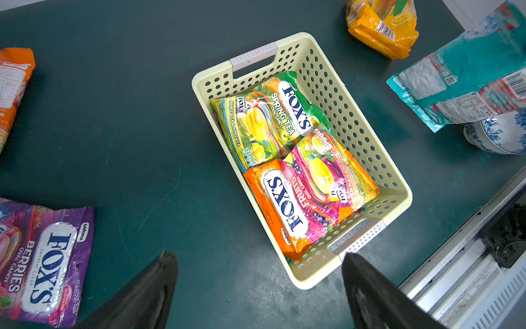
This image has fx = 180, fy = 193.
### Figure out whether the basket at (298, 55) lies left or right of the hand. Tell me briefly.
For the basket, it's right.

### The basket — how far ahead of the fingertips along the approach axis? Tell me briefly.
Looks like 11.9 inches.

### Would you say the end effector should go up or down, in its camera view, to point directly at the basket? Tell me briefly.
It's up.

